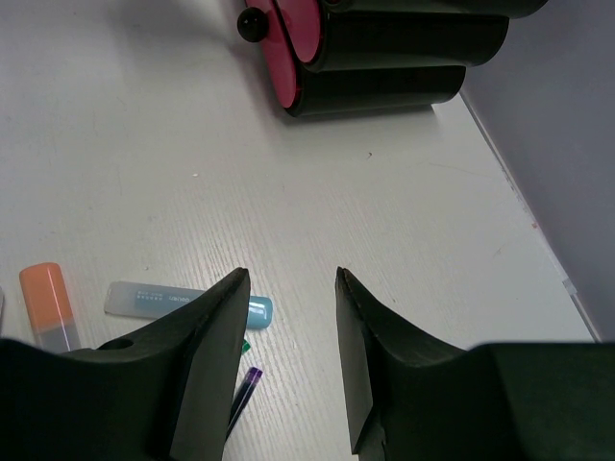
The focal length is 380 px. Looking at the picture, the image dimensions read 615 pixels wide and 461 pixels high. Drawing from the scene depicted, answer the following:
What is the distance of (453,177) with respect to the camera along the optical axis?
420mm

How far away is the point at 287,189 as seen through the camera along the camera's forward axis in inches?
13.72

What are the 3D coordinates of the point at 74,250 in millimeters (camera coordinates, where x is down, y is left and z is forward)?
(10, 172, 275)

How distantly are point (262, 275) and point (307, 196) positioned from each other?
88 millimetres

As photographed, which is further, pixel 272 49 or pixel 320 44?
pixel 272 49

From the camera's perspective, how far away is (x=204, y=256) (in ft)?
0.993

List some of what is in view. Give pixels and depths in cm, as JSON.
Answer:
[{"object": "cabinet", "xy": [404, 49], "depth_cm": 31.0}, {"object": "light-blue highlighter", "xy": [164, 301], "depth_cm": 27.1}]

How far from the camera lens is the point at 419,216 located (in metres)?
0.385

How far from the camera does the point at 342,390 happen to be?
0.300 meters

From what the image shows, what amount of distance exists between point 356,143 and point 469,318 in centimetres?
20.7

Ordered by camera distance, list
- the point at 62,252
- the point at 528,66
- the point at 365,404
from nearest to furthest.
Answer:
the point at 365,404, the point at 62,252, the point at 528,66

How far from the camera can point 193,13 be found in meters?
0.387

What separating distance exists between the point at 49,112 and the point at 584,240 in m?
0.547

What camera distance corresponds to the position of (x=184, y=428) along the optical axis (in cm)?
7.2

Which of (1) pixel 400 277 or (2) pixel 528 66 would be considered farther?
(2) pixel 528 66

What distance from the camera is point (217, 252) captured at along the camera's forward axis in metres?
0.307

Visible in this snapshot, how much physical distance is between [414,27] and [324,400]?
307mm

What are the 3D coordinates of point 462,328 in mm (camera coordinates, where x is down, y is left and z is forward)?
(88, -147, 355)
